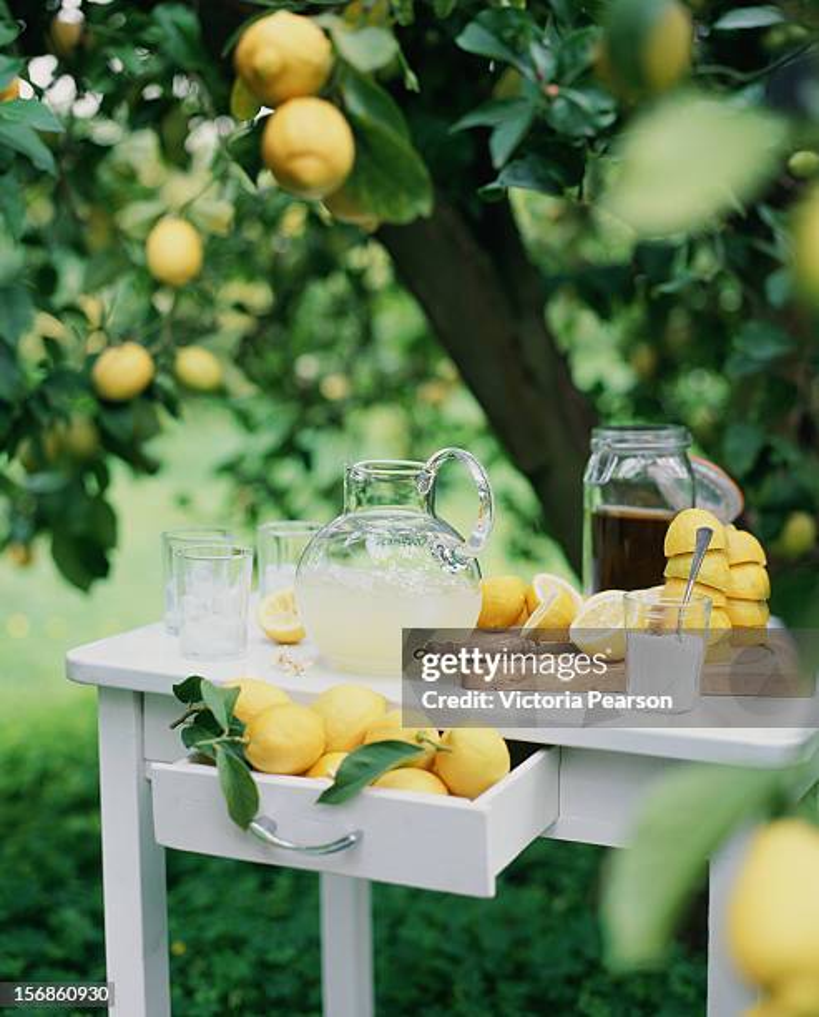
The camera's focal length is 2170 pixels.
Operator: How long is the glass pitcher at x=391, y=564, as best you can tell?
Robot: 0.23 metres
Operator: How long is the drinking glass at x=666, y=645, as best you can tell?
Robot: 0.11 metres
Operator: Any idea how wide the whole lemon at x=308, y=147 is?
Robot: 0.07 metres
